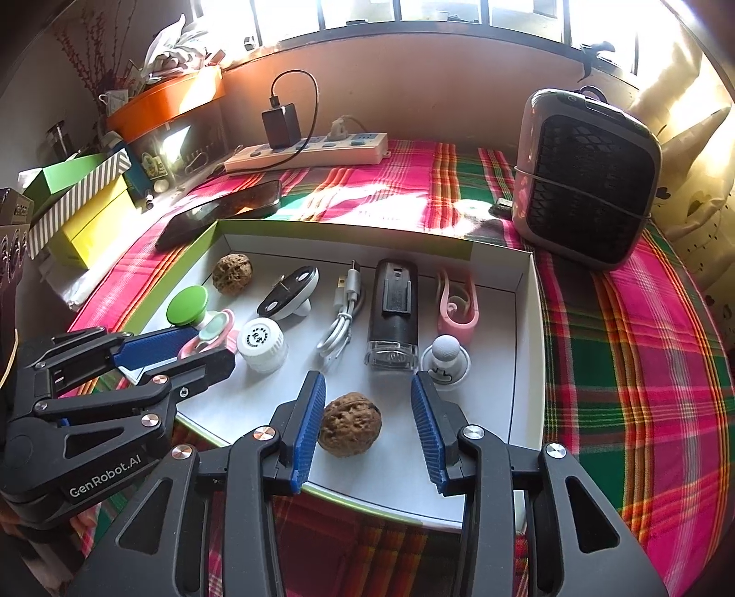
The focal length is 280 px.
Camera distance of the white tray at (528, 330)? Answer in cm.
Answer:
Approximately 12.9 cm.
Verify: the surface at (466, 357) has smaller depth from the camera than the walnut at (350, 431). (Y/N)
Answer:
N
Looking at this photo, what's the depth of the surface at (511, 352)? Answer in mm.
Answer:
It's roughly 143 mm from the lens.
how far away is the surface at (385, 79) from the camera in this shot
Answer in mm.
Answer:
Estimated at 355 mm.
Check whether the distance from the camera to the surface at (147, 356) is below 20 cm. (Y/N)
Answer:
Y
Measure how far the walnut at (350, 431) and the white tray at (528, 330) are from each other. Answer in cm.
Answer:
Looks like 10.1 cm.
